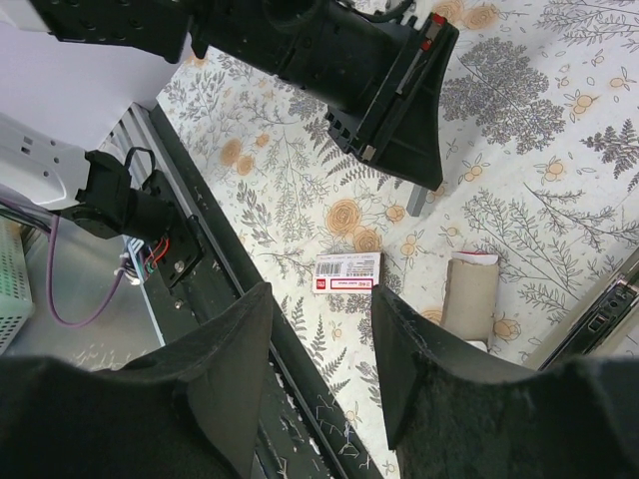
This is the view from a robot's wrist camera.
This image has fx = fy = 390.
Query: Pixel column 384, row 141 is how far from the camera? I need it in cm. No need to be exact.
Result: Roughly 26 centimeters from the viewpoint.
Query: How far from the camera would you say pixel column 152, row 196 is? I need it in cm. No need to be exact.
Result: It's roughly 53 centimeters from the lens.
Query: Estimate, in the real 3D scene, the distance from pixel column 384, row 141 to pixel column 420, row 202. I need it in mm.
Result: About 100 millimeters apart.
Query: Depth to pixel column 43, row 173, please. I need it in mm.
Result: 392 millimeters.
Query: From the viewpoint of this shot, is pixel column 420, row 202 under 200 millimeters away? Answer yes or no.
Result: no
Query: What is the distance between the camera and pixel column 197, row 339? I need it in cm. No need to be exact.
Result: Maybe 9 centimeters.
